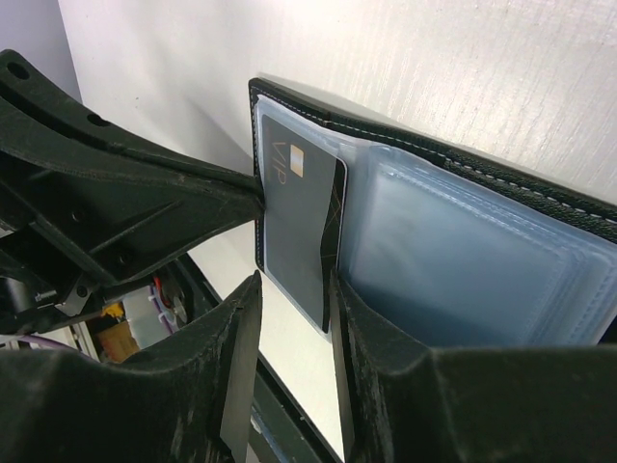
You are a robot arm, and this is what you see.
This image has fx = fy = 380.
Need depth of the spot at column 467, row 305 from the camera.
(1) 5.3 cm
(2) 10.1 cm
2
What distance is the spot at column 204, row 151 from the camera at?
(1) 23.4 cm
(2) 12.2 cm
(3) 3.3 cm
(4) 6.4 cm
1
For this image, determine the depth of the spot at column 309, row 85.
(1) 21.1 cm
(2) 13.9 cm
2
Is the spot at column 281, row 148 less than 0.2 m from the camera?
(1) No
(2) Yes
2
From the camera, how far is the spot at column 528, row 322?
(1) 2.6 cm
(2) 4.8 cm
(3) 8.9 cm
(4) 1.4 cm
3
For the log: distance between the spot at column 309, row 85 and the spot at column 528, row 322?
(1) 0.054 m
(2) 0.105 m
2
